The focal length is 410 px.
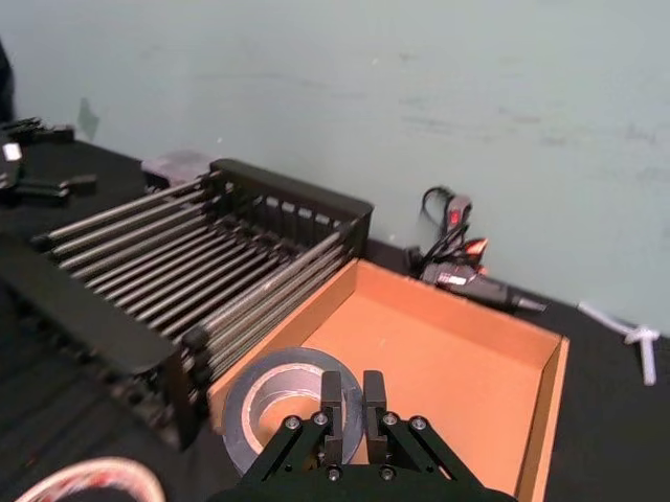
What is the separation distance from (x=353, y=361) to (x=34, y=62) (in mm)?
893

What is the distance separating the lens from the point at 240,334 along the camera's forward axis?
0.303 m

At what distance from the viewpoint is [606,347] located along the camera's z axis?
1.251 ft

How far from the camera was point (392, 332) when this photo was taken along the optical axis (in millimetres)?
384

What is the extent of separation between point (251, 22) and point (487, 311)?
17.10 inches

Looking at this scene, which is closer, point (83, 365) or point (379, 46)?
point (83, 365)

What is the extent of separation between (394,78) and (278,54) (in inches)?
6.20

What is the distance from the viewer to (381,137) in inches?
18.53

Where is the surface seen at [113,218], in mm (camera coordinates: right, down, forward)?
(-215, -38, 394)

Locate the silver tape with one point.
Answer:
(273, 416)

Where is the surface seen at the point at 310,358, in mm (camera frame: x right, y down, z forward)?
(-13, 47, 190)

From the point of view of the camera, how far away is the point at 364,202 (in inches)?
16.46

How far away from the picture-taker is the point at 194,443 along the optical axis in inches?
10.93

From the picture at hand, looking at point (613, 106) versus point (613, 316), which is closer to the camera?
point (613, 106)

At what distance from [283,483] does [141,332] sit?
0.161 meters

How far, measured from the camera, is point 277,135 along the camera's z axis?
0.552 meters

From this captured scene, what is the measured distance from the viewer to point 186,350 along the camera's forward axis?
25.9 cm

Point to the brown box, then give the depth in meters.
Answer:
(450, 349), 0.369 meters

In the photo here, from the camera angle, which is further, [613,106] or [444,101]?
[444,101]
